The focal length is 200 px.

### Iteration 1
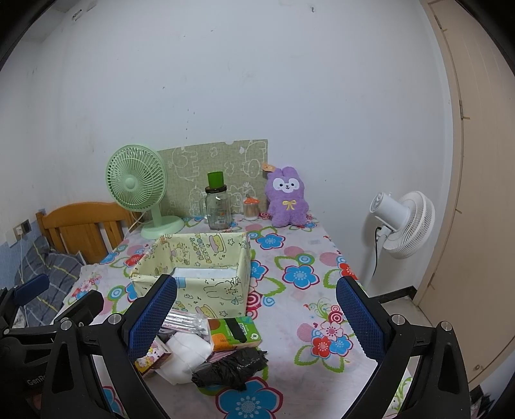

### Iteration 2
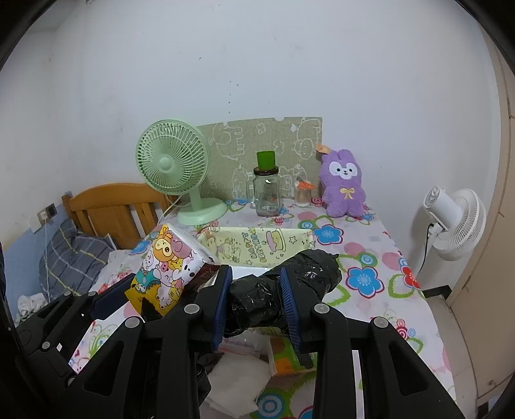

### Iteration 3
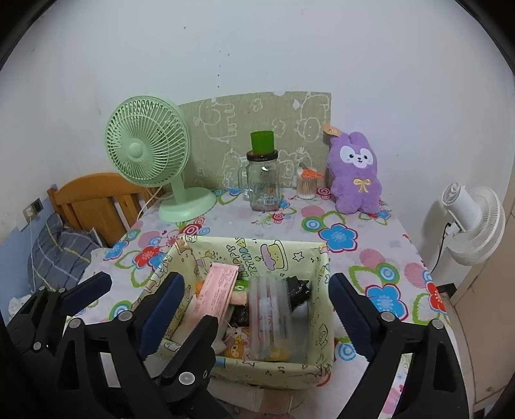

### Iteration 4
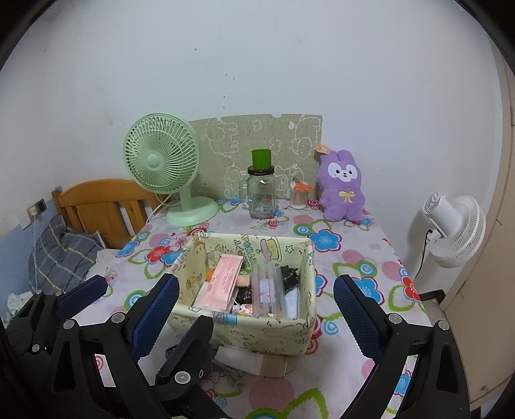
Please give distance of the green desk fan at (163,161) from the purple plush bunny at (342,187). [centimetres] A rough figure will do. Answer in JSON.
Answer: {"result_cm": 47}
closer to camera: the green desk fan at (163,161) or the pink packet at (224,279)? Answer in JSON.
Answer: {"result": "pink packet"}
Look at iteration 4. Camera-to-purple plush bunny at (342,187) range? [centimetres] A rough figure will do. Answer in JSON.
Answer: {"result_cm": 50}
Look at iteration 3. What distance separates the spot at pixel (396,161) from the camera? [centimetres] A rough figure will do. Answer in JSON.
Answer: {"result_cm": 49}
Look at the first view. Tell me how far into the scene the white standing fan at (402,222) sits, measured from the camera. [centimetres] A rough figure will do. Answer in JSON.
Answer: {"result_cm": 60}
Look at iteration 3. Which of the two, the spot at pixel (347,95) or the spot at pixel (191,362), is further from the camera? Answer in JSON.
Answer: {"result": "spot at pixel (347,95)"}
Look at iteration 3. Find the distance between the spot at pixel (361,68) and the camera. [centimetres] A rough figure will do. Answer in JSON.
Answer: {"result_cm": 36}
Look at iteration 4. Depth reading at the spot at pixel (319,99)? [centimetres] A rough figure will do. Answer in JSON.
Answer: {"result_cm": 50}
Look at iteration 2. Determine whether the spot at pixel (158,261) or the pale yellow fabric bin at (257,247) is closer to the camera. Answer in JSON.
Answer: {"result": "spot at pixel (158,261)"}
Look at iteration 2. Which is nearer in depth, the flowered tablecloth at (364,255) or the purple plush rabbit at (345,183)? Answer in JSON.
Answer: {"result": "flowered tablecloth"}
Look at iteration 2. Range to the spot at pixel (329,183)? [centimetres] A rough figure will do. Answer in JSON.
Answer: {"result_cm": 55}
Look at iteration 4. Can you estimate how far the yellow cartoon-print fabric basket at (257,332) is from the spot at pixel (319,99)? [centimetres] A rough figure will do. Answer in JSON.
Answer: {"result_cm": 61}
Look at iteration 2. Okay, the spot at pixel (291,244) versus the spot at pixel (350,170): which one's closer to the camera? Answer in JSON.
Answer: {"result": "spot at pixel (291,244)"}
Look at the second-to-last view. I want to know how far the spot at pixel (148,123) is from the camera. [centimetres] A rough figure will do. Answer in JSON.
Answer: {"result_cm": 31}
